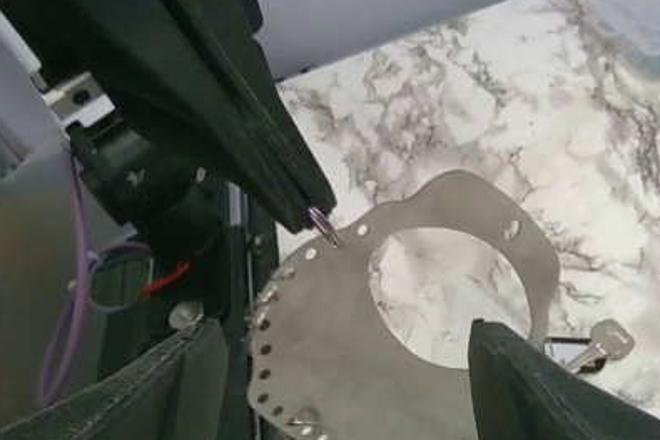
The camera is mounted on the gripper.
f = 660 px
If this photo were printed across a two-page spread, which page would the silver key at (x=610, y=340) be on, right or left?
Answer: right
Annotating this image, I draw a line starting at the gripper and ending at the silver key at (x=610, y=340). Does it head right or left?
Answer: right
